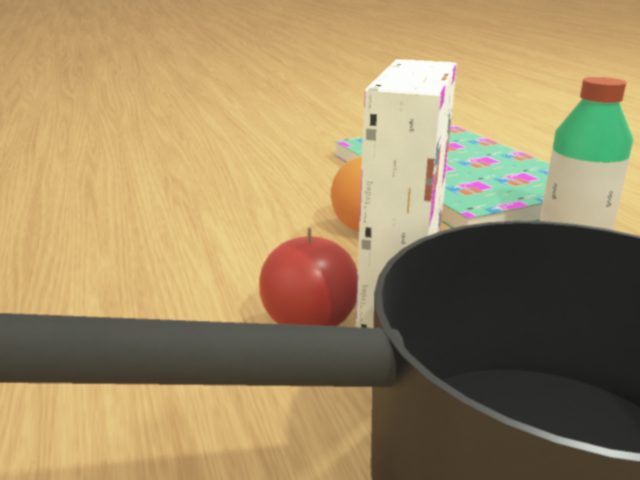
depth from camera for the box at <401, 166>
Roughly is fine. 313 millimeters
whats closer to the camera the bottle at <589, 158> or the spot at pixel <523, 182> the bottle at <589, 158>
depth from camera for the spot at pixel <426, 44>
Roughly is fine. 1519 millimeters
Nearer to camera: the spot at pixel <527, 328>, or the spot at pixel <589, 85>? the spot at pixel <527, 328>
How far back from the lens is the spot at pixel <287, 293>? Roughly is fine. 370 millimeters
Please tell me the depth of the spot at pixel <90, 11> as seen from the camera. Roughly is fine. 2136 millimeters
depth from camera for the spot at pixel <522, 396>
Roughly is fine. 341 millimeters
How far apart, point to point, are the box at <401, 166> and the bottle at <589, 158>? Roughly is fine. 221 millimeters
